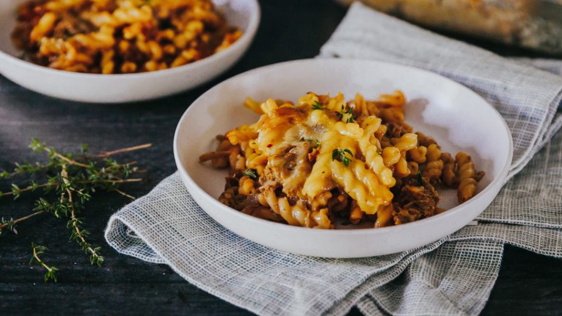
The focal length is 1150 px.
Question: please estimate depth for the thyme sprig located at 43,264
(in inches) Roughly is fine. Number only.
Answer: 26

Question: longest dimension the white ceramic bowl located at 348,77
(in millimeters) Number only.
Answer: 220

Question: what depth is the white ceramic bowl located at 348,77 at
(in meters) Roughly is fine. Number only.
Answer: 0.80

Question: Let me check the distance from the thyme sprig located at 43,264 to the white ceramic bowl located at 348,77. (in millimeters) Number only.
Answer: 264

